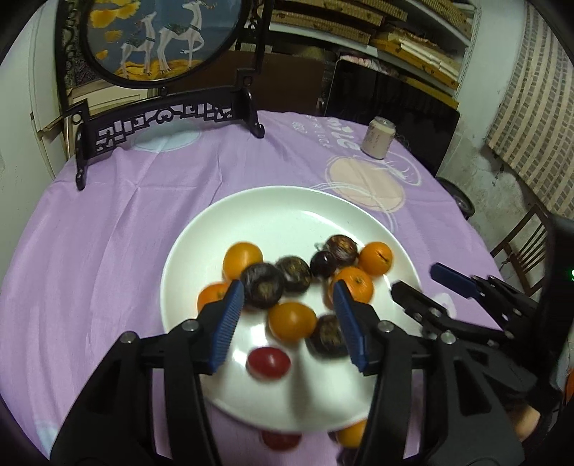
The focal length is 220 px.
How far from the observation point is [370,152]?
0.463m

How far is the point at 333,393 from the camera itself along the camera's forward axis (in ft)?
0.474

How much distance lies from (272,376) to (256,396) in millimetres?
24

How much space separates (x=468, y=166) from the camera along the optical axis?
111.5 cm

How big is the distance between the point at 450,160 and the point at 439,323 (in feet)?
5.560

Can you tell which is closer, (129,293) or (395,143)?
(129,293)

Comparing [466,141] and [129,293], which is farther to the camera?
[466,141]

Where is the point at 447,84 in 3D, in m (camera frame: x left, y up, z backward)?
(-1.055, 0.944, -0.922)

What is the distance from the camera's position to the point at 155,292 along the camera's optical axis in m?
0.174

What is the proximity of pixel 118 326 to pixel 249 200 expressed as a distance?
19.5 cm

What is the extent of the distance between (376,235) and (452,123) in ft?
4.868

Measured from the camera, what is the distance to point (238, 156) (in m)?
0.363

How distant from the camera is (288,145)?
421 millimetres

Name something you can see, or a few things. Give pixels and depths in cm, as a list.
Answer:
- white plate [287, 212]: 26.4 cm
- orange fruit [291, 321]: 15.6 cm
- blurred red fruit [269, 362]: 13.5 cm

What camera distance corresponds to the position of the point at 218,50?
296mm

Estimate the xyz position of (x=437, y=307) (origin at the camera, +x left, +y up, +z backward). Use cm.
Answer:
(-10.1, -5.3, -11.6)

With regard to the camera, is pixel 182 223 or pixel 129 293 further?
pixel 182 223

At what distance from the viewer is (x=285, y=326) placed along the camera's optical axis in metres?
0.155
